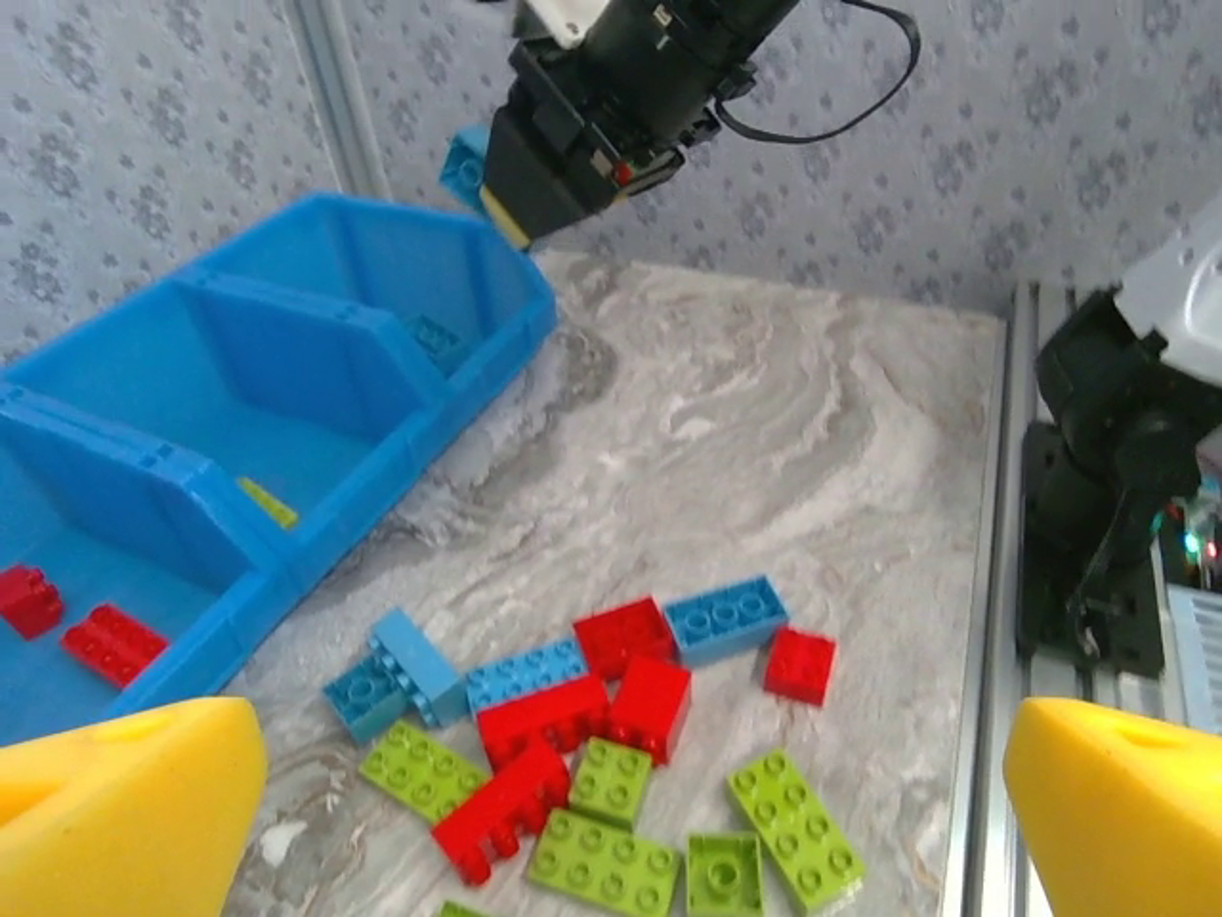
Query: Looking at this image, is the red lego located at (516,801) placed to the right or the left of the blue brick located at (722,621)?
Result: left
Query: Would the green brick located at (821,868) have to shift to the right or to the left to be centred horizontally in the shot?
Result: left
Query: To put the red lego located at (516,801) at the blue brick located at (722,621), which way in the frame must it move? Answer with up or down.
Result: up
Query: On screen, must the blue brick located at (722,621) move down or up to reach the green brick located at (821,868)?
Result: down
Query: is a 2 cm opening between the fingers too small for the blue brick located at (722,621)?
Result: Yep.
